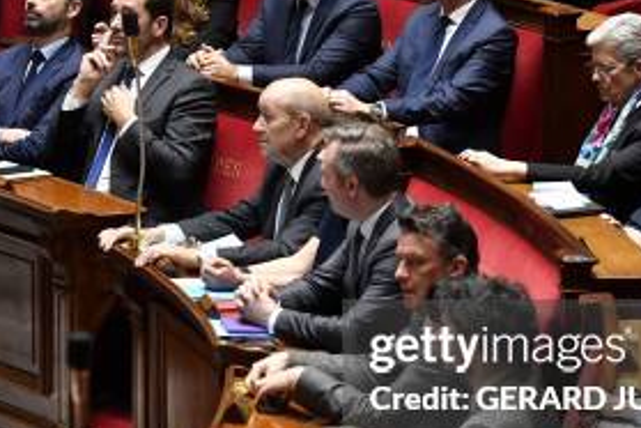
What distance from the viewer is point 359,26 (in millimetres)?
11488

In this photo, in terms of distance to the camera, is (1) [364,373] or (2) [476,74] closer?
(1) [364,373]

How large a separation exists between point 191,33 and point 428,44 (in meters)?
0.98

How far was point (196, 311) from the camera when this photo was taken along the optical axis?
9427mm

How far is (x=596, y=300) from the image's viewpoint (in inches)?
321

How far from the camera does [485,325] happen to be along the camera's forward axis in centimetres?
758

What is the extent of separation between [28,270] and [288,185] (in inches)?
42.7

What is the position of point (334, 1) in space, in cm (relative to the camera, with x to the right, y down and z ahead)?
(3, -48, 1159)

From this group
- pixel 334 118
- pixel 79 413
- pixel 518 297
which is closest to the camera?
pixel 79 413

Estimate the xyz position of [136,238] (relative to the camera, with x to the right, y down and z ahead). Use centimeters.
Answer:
(-36, 5, 1024)

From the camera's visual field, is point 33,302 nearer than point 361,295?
No

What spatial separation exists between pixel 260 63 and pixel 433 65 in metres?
0.84

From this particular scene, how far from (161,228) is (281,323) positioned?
4.72ft

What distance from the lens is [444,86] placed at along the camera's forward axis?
35.6 feet

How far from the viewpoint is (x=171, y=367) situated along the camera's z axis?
10.0m

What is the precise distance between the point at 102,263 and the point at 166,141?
369mm

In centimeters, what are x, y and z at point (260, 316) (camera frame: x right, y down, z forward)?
(-10, 18, 905)

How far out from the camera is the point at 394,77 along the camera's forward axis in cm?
1128

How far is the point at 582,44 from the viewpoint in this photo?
10904mm

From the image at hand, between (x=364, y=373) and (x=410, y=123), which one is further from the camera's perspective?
(x=410, y=123)

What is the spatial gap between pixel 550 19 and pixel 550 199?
59.5 inches

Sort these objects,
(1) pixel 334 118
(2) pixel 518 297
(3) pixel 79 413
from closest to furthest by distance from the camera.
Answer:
1. (3) pixel 79 413
2. (2) pixel 518 297
3. (1) pixel 334 118

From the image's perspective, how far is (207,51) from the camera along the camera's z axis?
11.5 metres
